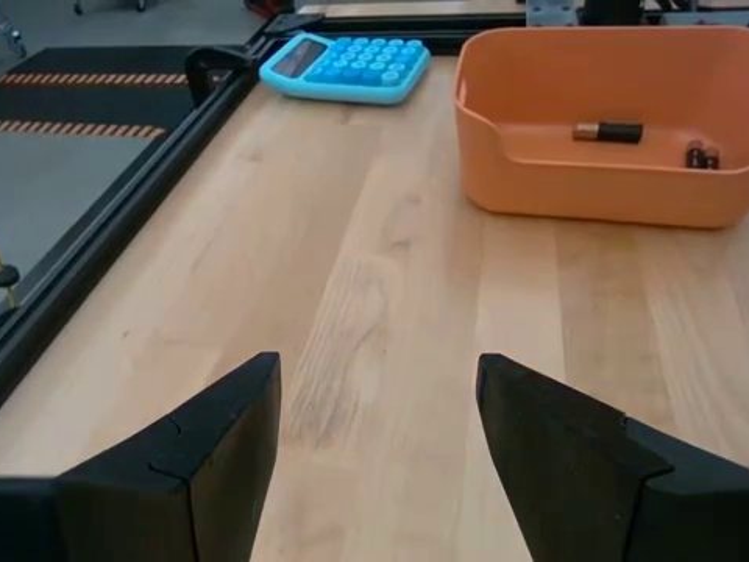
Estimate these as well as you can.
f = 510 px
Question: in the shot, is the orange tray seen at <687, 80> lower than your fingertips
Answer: no

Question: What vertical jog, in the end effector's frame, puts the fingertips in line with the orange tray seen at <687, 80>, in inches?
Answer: 2.8 inches up

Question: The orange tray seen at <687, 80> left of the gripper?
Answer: no

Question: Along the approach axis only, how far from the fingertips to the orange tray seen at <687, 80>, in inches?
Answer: approximately 11.8 inches

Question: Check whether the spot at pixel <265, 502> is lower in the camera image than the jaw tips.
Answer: yes

